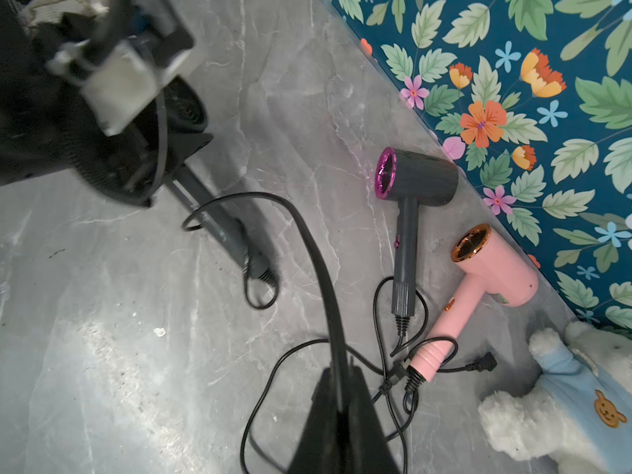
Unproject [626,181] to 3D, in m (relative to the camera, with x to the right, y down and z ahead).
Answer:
(0.383, -0.063, 0.299)

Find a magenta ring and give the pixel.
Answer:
(388, 175)

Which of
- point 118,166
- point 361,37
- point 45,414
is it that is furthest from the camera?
point 361,37

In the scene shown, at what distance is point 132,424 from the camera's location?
32.9 centimetres

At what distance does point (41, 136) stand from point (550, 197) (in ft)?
1.859

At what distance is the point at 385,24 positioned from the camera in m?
0.436

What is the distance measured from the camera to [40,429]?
31.6 centimetres

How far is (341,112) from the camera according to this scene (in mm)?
464

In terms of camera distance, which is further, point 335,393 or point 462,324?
point 462,324

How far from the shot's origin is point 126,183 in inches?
8.95

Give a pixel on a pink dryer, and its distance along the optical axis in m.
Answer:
(492, 271), 0.370 m

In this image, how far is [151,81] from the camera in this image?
0.573ft

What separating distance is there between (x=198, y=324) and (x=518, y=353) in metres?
0.501

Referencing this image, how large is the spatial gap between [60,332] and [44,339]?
1.5 centimetres

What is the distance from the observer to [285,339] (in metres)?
0.374

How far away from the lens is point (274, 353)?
1.207 feet

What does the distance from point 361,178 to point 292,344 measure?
0.264 meters

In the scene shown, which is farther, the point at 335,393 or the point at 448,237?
the point at 448,237

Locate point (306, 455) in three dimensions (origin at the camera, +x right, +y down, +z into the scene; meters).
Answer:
(-0.002, 0.047, 0.063)
